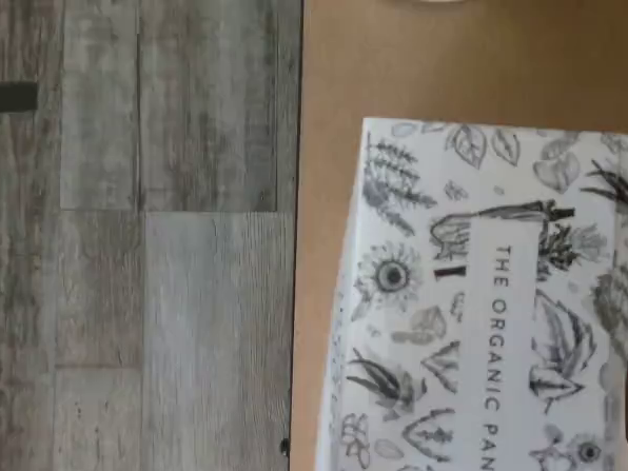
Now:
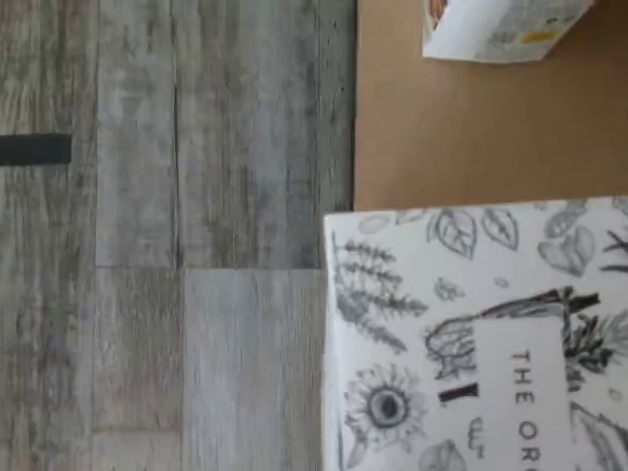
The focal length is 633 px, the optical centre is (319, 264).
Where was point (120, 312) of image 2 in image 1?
[84, 253]
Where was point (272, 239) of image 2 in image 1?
[231, 183]
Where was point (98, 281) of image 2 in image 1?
[62, 223]
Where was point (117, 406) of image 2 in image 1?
[80, 343]
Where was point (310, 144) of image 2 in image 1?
[268, 91]
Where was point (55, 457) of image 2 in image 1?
[20, 393]
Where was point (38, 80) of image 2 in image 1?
[7, 30]
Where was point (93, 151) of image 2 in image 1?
[58, 97]
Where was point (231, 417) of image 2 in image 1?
[190, 355]
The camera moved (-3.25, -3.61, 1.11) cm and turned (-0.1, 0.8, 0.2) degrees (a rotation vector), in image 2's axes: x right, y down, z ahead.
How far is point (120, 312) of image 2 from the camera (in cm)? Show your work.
In image 1: (84, 253)
Lens distortion: small
Corrected for the turn = (84, 253) rotated by (0.1, -0.8, -0.2) degrees = (74, 253)
Parallax in y = 253 - 312 = -59 px
Pixels from centre = 253 - 264 = -11 px
Depth = (focal length · move down - pixels from centre · move ahead) / parallax = (633 · (-3.61) - (-11) · 1.11) / (-59) = (-2285.13 - (-12.21)) / (-59) = -2272.92 / (-59) = 38.5 cm
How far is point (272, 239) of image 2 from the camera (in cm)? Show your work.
In image 1: (231, 183)
Lens distortion: small
Corrected for the turn = (231, 183) rotated by (0.1, -0.8, -0.2) degrees = (222, 182)
Parallax in y = 182 - 239 = -57 px
Pixels from centre = 182 - 264 = -82 px
Depth = (focal length · move down - pixels from centre · move ahead) / parallax = (633 · (-3.61) - (-82) · 1.11) / (-57) = (-2285.13 - (-91.02)) / (-57) = -2194.11 / (-57) = 38.5 cm
